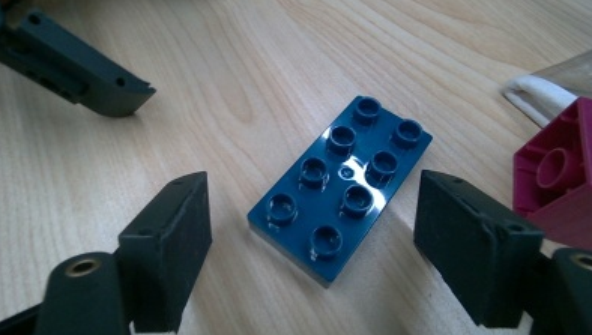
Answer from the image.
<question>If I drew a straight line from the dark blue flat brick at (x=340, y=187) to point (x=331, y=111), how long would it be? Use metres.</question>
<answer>0.040 m</answer>
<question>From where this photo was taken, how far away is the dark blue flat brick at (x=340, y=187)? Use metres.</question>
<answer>0.104 m</answer>
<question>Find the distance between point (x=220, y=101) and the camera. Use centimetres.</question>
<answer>13.3 cm</answer>
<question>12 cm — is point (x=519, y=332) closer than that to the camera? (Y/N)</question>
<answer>Y</answer>
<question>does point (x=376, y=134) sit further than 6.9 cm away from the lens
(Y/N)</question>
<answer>Y</answer>
